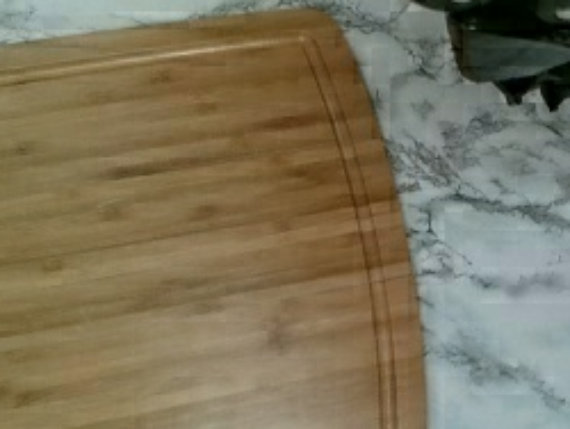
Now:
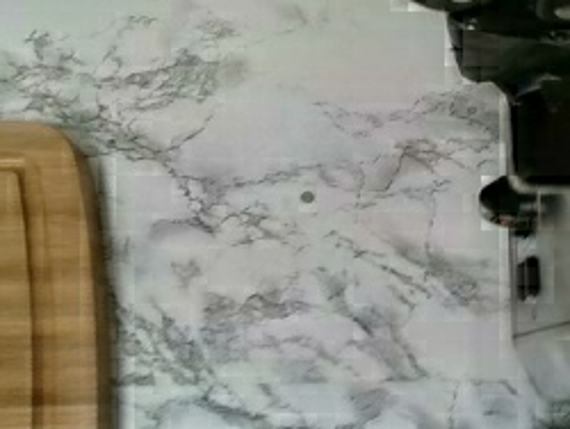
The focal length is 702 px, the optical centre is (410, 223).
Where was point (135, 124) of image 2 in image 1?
[361, 6]
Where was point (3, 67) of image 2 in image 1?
out of view
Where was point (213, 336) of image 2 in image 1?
[452, 151]
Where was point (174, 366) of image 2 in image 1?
[431, 175]
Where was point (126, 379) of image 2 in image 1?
[400, 188]
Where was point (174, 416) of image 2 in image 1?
[439, 209]
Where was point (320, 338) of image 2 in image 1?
[526, 143]
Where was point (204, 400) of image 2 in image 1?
[456, 195]
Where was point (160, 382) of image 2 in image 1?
[424, 187]
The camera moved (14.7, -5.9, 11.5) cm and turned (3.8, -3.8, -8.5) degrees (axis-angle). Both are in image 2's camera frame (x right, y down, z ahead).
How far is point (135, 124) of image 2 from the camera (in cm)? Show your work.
Match in image 1: (361, 6)
Lens distortion: small
Corrected for the turn = (361, 6) rotated by (-3.8, 3.8, 8.5) degrees = (437, 55)
Parallax in x = 437 - 135 = 302 px
Pixels from centre = 437 - 410 = 27 px
Depth = (focal length * move right - pixels from centre * move ahead) / parallax = (702 * 14.7 - 27 * 11.5) / 302 = (10319.4 - 310.5) / 302 = 10008.9 / 302 = 33.1 cm
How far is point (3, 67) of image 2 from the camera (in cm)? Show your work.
Match in image 1: out of view, so can't triangulate
Depth by eye ≈ 33.4 cm
